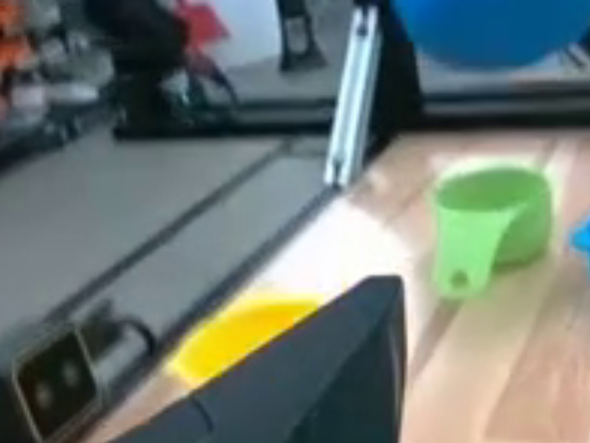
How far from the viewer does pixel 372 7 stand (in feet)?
2.564

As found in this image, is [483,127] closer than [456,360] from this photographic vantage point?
No

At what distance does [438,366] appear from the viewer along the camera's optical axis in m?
0.464

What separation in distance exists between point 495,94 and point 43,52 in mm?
3296

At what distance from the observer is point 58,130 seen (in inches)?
149.41

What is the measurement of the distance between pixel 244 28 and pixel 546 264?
12.458ft

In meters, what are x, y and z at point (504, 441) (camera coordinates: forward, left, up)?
(0.398, -0.087, -0.092)

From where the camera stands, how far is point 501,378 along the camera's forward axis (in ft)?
1.455

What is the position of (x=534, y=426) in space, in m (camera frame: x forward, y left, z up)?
(0.404, -0.102, -0.088)

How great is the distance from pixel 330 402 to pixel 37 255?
2.817 meters

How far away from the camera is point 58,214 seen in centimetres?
315.2

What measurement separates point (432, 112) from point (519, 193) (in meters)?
0.257

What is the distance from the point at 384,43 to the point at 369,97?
52mm

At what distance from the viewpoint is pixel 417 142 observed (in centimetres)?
80.2

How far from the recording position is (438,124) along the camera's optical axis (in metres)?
0.821

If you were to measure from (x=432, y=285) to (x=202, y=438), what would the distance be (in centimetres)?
48.4

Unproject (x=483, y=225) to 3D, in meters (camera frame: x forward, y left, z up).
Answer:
(0.526, -0.104, -0.003)

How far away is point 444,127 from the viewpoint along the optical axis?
2.686 ft

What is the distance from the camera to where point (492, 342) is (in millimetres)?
473
